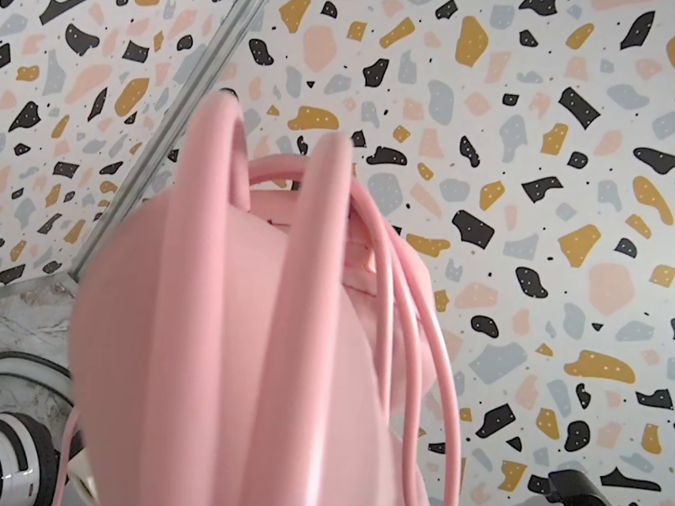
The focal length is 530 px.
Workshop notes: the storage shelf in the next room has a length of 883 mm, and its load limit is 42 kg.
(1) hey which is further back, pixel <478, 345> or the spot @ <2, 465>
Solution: pixel <478, 345>
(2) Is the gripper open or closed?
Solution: It is open.
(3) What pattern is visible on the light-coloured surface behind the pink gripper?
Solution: It has a terrazzo-style pattern of irregular black, mustard, grey and pink shapes on white.
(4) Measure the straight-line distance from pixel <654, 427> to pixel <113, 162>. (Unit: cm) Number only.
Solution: 82.1
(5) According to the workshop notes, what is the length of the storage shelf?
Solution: 883 mm
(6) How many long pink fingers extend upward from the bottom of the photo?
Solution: Two
